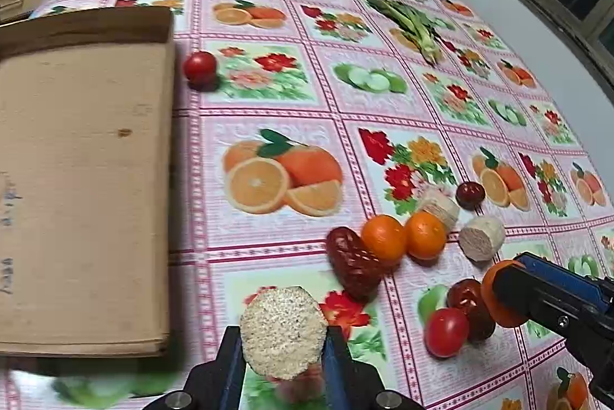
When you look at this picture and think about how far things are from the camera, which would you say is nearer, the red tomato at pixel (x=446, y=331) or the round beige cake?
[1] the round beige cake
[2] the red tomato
1
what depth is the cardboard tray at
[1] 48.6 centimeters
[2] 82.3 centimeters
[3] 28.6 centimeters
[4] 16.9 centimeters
4
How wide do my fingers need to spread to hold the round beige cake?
2.9 centimeters.
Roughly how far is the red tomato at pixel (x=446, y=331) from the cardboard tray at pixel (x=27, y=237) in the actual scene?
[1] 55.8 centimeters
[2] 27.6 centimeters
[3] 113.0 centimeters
2
